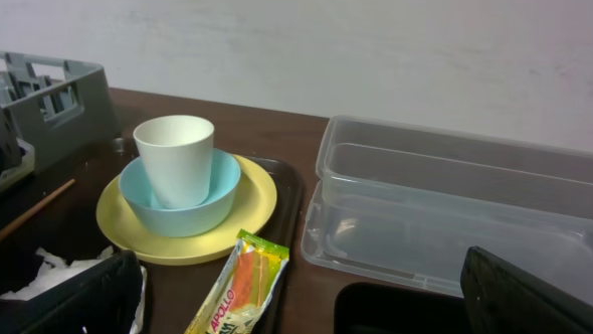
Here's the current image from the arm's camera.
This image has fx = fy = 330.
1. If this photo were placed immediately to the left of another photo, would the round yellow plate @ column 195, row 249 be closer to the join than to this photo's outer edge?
No.
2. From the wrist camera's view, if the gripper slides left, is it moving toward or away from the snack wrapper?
Toward.
